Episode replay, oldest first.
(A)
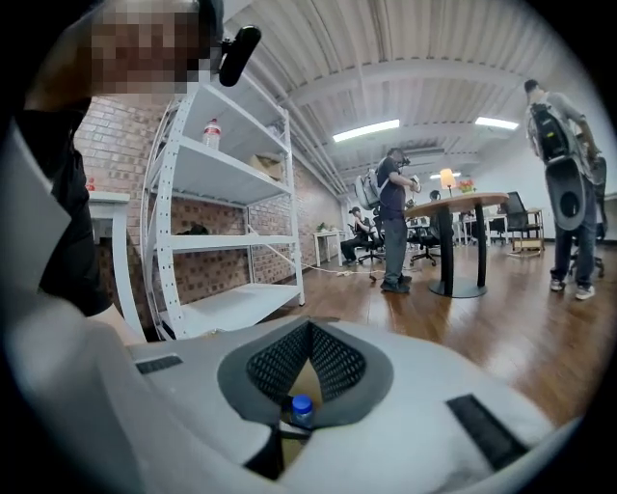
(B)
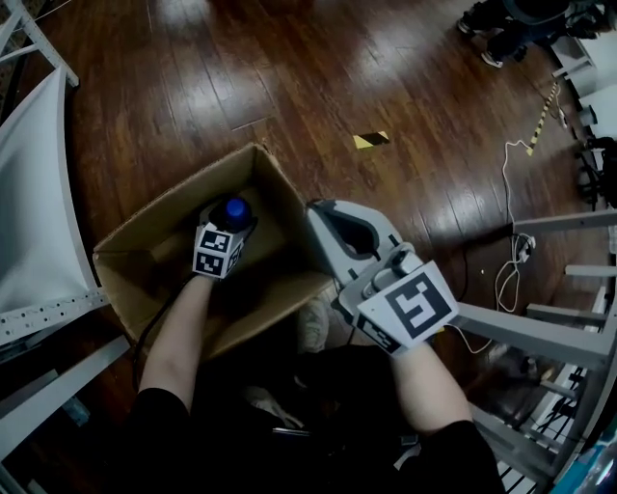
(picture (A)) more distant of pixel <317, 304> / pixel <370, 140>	Pixel <370, 140>
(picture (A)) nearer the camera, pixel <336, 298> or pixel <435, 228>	Pixel <336, 298>
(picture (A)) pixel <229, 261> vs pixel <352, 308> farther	Pixel <229, 261>
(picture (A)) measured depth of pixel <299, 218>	2.70 metres
